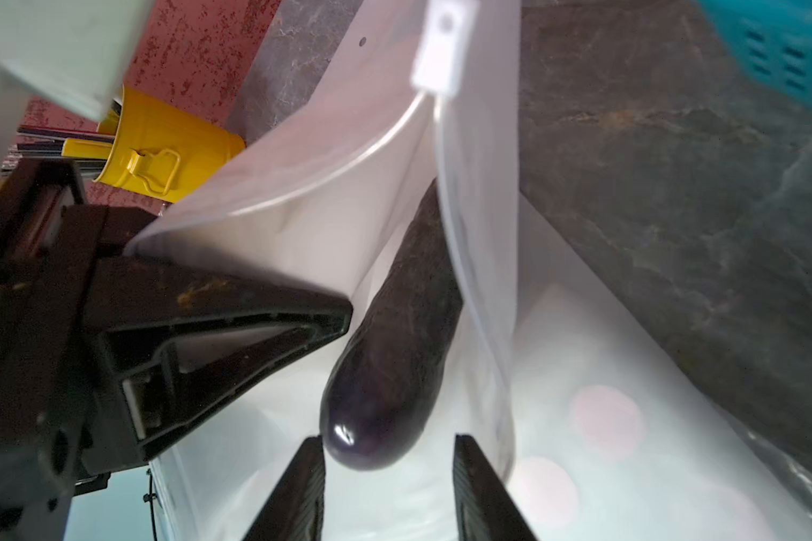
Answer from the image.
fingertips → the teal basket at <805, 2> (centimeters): 11.6
